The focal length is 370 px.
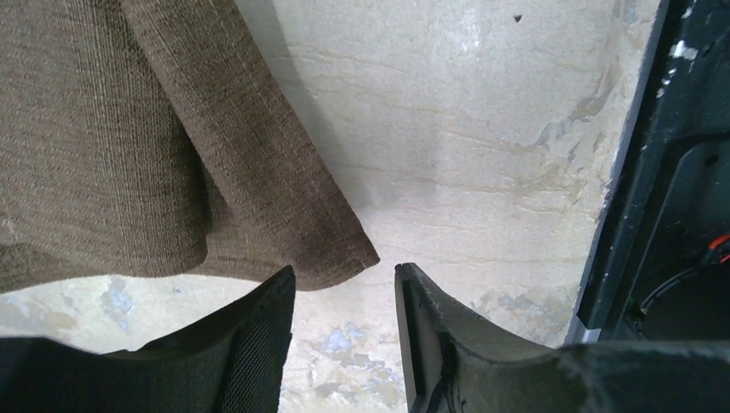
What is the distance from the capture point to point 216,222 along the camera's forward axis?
0.542ft

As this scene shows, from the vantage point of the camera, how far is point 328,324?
0.217 metres

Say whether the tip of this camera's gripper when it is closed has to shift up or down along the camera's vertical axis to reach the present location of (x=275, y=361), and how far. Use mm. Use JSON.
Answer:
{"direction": "down", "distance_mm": 21}

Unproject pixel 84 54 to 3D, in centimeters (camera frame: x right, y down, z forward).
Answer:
(-8.4, -4.5, 10.7)

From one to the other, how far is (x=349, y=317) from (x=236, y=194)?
11.2cm

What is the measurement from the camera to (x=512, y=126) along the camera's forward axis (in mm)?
162

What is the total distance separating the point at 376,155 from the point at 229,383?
0.365 ft

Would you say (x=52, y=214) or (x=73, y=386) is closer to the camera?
(x=73, y=386)

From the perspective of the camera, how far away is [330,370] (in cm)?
24.1

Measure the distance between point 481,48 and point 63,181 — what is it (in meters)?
0.159

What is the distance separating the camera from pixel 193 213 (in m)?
0.145

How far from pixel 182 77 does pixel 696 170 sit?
0.724 feet

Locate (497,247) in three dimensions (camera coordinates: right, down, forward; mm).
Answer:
(68, 20, 198)

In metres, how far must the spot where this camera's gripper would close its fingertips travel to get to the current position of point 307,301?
0.069

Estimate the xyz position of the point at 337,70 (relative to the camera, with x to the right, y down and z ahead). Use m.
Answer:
(-0.013, -0.054, 0.142)

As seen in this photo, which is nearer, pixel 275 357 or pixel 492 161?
pixel 275 357

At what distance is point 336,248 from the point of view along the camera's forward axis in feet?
0.502

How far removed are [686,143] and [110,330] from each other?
1.008 ft

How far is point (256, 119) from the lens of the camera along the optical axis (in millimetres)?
127

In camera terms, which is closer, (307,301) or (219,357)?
(219,357)

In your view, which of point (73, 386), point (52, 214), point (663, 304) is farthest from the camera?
point (663, 304)

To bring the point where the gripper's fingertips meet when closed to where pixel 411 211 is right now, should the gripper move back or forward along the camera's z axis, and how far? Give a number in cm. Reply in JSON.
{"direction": "forward", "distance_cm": 3.2}

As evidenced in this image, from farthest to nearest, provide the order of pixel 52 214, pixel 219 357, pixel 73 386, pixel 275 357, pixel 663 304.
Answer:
pixel 663 304 > pixel 52 214 > pixel 275 357 > pixel 219 357 > pixel 73 386

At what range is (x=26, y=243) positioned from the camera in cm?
14.6

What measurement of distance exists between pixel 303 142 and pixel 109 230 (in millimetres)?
77

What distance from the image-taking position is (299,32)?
0.134 metres

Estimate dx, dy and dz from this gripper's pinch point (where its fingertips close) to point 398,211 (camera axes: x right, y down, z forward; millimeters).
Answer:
(21, -24, 32)
